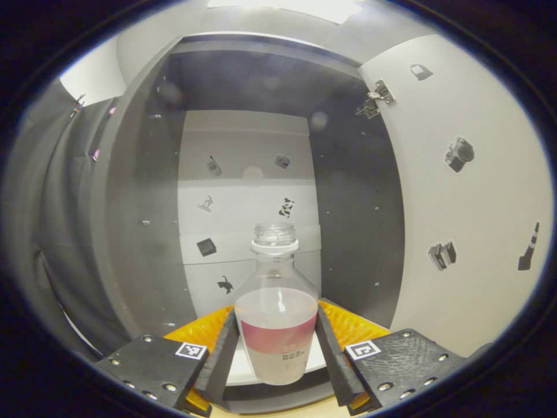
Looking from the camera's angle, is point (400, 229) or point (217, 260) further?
point (217, 260)

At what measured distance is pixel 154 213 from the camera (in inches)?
8.93

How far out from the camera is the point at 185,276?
38.2 centimetres

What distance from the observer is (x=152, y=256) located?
0.651 feet

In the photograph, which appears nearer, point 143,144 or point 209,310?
point 143,144

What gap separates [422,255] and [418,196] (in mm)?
98

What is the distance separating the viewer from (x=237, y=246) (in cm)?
43.2

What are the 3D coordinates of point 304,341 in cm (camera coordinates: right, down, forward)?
(1.9, 10.5, 9.8)

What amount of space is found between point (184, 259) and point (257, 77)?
1.605 feet

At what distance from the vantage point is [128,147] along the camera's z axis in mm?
133

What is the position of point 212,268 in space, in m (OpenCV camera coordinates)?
(-0.159, 0.163, 0.406)

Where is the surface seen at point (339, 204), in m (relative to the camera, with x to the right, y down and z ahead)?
(0.144, -0.014, 0.423)

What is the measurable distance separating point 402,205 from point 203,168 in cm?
44.1

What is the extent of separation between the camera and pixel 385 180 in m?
0.283

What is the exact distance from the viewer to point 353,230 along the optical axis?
1.238ft

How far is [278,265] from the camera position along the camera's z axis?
0.108 metres

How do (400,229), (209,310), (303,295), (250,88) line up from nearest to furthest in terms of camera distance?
(303,295) → (400,229) → (250,88) → (209,310)

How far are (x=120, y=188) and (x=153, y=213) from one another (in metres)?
0.107

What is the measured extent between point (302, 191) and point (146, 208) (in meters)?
0.397

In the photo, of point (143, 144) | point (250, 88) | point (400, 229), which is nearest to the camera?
point (143, 144)

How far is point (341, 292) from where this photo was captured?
40.6 centimetres

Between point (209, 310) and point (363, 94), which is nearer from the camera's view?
point (363, 94)

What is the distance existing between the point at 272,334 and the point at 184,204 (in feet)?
1.304
